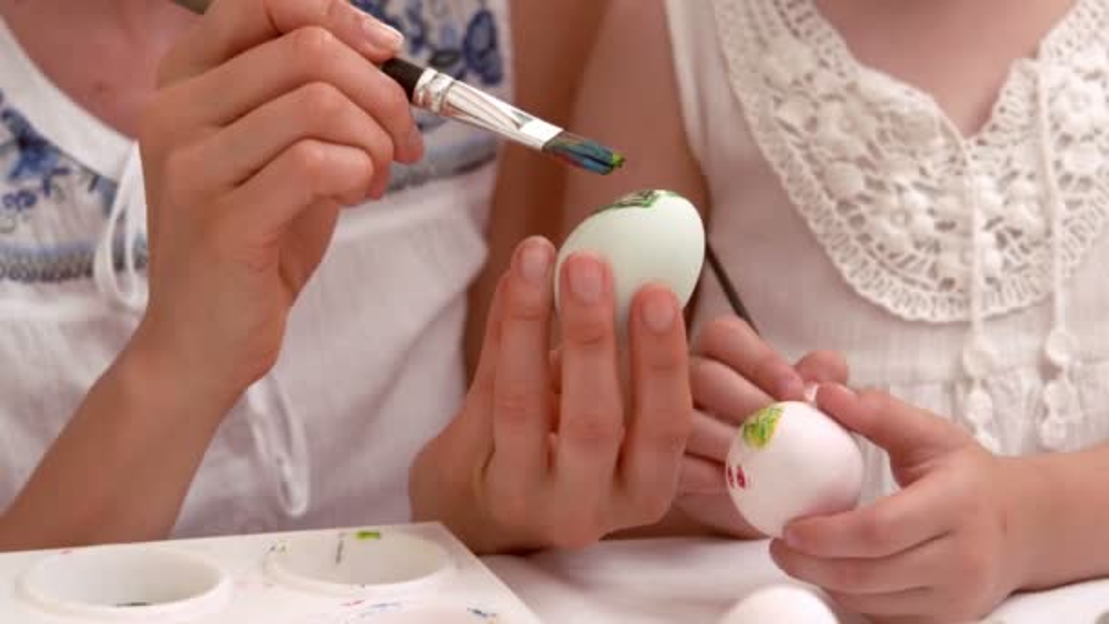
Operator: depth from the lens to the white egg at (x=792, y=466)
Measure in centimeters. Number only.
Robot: 71.1
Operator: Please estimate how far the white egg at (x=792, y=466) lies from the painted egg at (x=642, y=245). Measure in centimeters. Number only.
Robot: 8.6
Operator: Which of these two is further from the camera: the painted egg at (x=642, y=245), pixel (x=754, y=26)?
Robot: pixel (x=754, y=26)
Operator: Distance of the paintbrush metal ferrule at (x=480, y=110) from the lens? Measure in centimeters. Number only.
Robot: 72.3
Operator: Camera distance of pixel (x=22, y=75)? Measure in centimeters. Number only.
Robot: 87.0
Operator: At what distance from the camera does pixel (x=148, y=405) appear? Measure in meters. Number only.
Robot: 0.793
